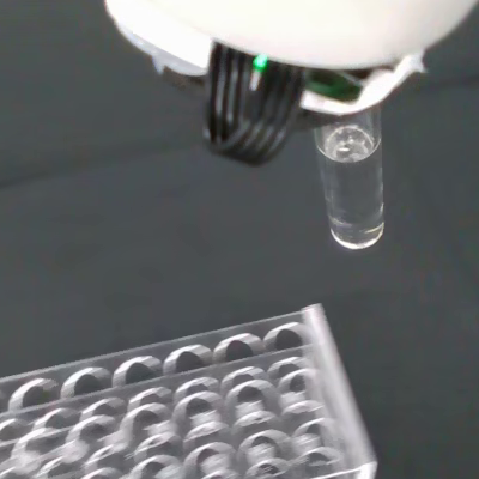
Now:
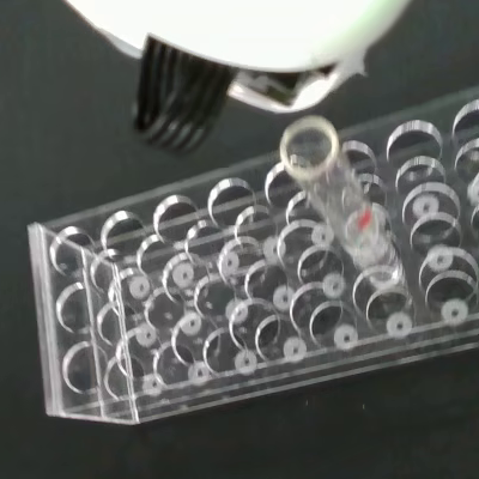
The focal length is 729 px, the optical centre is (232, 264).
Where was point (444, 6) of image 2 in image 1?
[190, 275]
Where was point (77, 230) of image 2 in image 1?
out of view
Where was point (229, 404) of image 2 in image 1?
out of view
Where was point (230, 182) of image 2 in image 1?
out of view
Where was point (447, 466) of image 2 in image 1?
out of view
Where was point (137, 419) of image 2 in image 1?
out of view
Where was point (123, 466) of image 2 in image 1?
out of view
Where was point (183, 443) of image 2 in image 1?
out of view
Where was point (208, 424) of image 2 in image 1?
out of view
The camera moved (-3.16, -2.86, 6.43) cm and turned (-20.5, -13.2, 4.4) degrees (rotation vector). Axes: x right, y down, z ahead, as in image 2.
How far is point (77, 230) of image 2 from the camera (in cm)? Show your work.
In image 1: out of view, so can't triangulate
Estimated depth: about 30.9 cm
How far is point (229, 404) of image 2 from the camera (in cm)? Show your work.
In image 1: out of view, so can't triangulate
Estimated depth: about 34.1 cm
